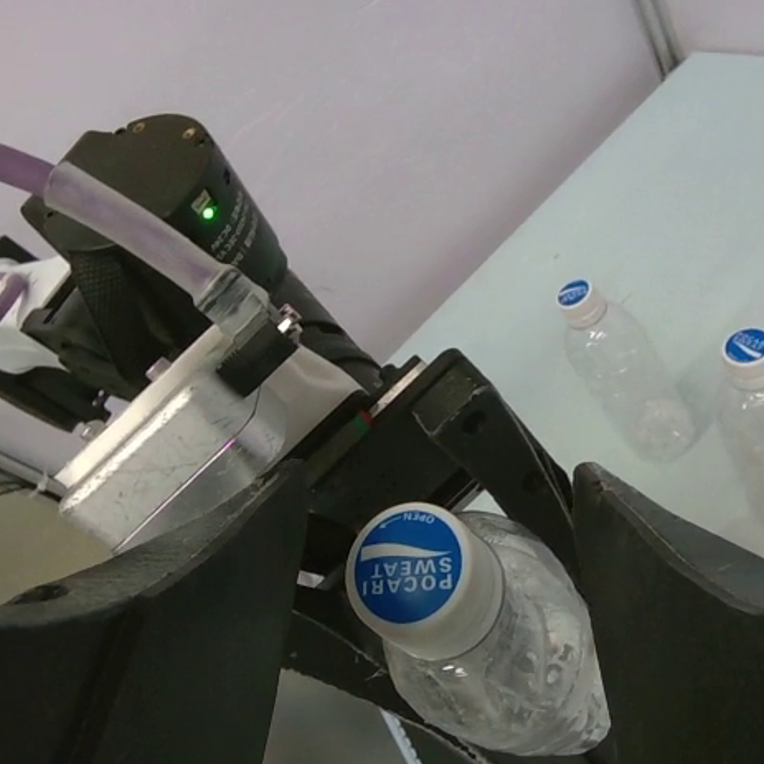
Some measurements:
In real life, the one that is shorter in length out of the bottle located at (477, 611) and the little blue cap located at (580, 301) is the little blue cap.
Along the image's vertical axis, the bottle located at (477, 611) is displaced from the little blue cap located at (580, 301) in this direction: down.
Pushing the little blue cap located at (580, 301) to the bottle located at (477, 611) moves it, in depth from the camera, closer
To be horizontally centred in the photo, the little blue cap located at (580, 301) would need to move left.
